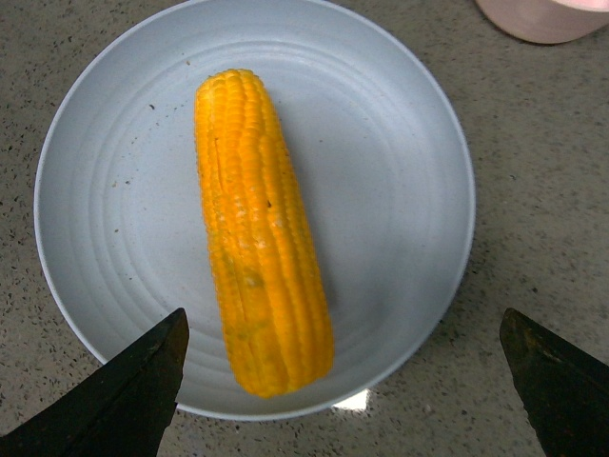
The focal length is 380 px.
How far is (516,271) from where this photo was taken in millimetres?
218

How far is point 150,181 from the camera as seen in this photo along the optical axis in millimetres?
213

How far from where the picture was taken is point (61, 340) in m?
0.205

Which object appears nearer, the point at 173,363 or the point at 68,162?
the point at 173,363

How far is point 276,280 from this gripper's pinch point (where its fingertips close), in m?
0.066

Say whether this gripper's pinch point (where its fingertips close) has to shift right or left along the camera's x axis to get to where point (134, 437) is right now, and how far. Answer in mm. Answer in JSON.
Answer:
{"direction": "left", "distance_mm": 42}

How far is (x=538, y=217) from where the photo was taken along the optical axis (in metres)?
0.223

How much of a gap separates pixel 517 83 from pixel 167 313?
25.1 centimetres

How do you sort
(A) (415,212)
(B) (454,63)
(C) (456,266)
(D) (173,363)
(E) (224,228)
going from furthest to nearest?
(B) (454,63)
(A) (415,212)
(C) (456,266)
(E) (224,228)
(D) (173,363)

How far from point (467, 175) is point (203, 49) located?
163 millimetres

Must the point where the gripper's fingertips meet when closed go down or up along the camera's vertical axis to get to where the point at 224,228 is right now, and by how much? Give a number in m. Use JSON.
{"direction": "up", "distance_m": 0.024}

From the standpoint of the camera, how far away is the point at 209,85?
0.179 m

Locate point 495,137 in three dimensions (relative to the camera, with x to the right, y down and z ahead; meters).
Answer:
(0.117, -0.059, 0.231)

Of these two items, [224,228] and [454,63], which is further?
[454,63]

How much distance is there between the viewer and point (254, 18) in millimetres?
214

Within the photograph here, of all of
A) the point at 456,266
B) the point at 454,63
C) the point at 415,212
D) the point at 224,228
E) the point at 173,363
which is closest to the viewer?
the point at 173,363

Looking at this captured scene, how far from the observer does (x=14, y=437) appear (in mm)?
59

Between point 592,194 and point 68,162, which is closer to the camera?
point 68,162

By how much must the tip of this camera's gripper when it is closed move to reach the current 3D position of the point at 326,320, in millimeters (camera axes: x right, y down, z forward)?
(2, 18, 74)

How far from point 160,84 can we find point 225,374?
0.164 meters

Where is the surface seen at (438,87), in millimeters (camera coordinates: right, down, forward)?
(71, -78, 201)

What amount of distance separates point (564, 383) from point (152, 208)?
0.646 ft

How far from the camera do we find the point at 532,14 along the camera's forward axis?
0.218m

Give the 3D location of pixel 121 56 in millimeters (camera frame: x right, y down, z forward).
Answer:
(-98, -94, 201)

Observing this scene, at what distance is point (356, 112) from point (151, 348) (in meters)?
0.182

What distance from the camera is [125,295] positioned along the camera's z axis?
0.198 meters

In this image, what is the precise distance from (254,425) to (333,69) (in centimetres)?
20.5
